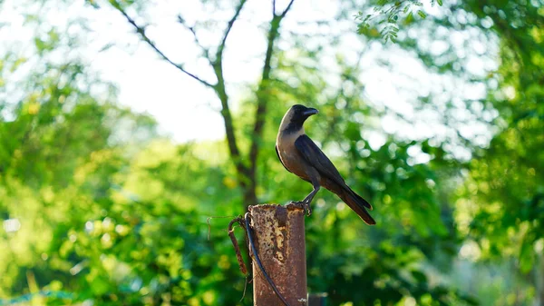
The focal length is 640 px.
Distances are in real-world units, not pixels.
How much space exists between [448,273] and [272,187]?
12.7 meters

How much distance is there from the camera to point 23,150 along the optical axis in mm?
7363

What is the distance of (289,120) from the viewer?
402cm

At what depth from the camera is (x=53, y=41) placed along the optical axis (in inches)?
264

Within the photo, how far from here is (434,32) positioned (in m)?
7.32

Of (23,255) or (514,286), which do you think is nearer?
(23,255)

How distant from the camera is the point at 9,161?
7.15m

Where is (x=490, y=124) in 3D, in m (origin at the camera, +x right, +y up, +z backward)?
(2.54, 0.33, -7.44)

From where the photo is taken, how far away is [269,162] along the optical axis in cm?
870

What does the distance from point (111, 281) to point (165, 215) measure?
96 centimetres

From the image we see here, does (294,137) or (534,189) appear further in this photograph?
(534,189)

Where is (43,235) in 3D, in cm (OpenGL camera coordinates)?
(-304, -110, -850)

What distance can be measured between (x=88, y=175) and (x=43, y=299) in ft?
5.70

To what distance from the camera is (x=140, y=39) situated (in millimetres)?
6129

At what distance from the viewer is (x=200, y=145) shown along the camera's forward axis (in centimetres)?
894

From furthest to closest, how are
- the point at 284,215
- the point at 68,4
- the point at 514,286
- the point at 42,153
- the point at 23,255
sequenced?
the point at 514,286 > the point at 23,255 > the point at 42,153 > the point at 68,4 > the point at 284,215

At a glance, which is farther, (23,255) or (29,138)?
(23,255)

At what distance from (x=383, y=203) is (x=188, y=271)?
2.29 metres

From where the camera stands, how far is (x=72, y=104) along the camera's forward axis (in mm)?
7836

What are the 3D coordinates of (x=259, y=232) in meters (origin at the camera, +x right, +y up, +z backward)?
(-0.06, -0.36, -2.90)

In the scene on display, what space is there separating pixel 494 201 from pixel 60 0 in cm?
528

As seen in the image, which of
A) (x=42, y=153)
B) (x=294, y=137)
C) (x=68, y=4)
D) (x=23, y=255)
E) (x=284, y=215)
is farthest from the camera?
(x=23, y=255)

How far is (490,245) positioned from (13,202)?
5.97 metres
